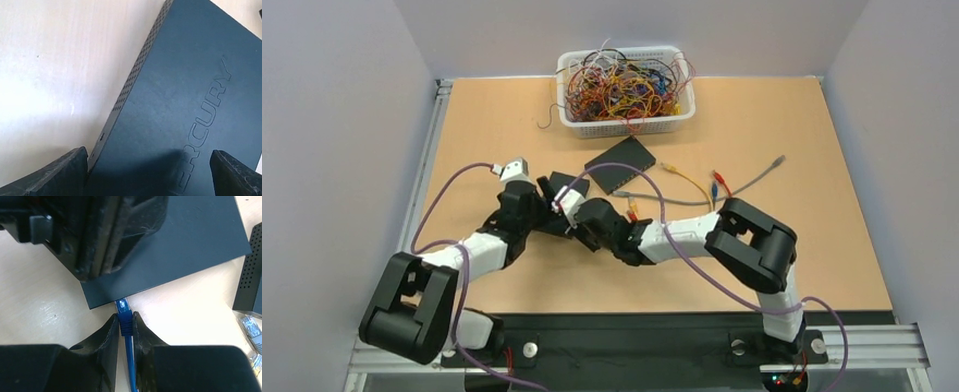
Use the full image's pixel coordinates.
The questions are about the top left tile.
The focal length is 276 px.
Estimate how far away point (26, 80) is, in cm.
15.3
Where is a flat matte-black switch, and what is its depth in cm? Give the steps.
Location: (194, 93)
Edges: (114, 106), (259, 158)
Span in pixels = √((259 − 114)² + (158 − 106)²) = 154 px
True span ≈ 10.1 cm
Distance = focal length × true span / span in pixels = 276 × 10.1 / 154 = 18.1 cm
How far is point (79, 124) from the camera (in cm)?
16.3
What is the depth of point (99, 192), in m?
0.141
